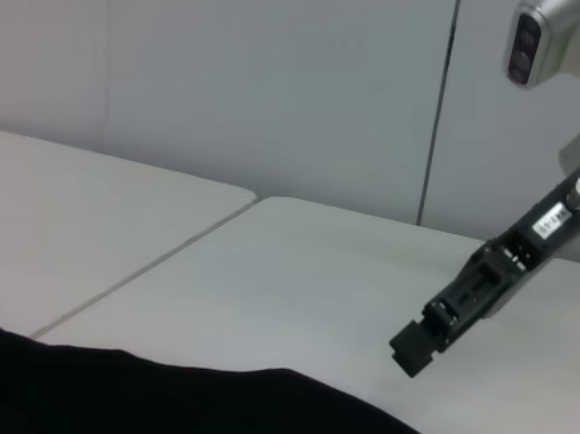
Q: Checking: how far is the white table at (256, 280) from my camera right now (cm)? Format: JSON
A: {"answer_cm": 64.6}
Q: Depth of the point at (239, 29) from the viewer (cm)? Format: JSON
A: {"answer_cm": 84.4}
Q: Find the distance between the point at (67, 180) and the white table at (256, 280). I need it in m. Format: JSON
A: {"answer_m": 0.271}
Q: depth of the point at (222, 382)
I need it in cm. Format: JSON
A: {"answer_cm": 48.3}
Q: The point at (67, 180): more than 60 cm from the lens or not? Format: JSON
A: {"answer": true}
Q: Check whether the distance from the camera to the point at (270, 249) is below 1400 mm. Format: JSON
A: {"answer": true}
